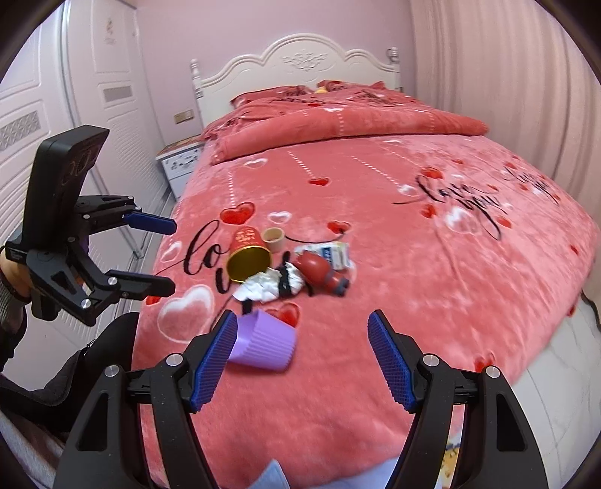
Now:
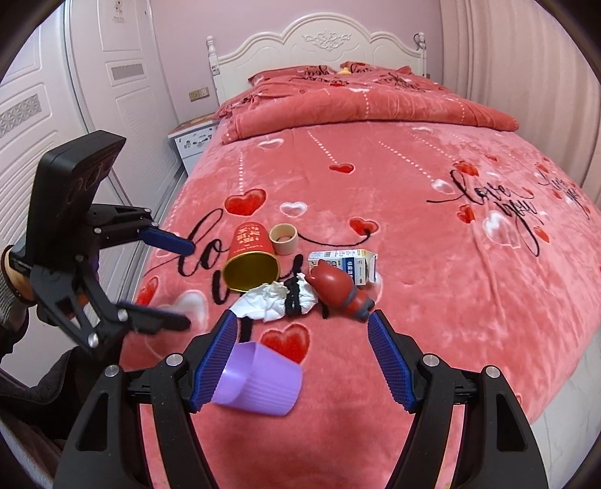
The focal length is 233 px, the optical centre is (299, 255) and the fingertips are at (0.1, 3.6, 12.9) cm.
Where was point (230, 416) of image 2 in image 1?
[237, 378]
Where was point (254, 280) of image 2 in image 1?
[251, 271]
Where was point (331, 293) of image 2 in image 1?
[314, 274]
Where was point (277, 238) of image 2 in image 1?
[268, 239]
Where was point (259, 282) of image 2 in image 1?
[256, 271]
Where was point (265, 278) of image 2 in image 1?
[261, 269]
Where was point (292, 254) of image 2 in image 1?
[280, 251]
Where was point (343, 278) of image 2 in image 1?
[323, 263]
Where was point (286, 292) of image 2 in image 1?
[279, 276]
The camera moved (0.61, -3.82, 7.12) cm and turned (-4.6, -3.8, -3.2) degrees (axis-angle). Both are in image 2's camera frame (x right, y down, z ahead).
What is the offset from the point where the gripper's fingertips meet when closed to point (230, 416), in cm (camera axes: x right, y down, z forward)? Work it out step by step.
Match in image 1: (237, 378)
Lens distortion: too large to triangulate
Estimated depth ≈ 18.4 cm
Right of the camera ≈ -7.0 cm
Down from the camera ≈ 16.1 cm
Offset = (right, down, depth) - fingertips = (-7.0, 16.1, 18.4) - (0.1, 3.6, 12.9) = (-7.1, 12.5, 5.5) cm
Would closing now pinch that exact spot? no
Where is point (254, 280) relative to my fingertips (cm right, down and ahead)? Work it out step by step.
Match in image 1: (251, 271)
Lens distortion: small
Without the rotation = (251, 271) rotated by (4.6, 3.8, 3.2) degrees = (267, 250)
Disparity in y = 250 - 280 = -30 px
Pixels from centre = 250 - 255 = -5 px
Depth = (focal length * move down - pixels from centre * move ahead) / disparity = (233 * (-3.82) - (-5) * 7.12) / (-30) = (-890.06 - (-35.6)) / (-30) = -854.46 / (-30) = 28.5 cm
Right of the camera ≈ -5.7 cm
Down from the camera ≈ 3.2 cm
Offset = (right, down, depth) - fingertips = (-5.7, 3.2, 28.5) - (0.1, 3.6, 12.9) = (-5.8, -0.4, 15.6) cm
Would closing now pinch that exact spot? no
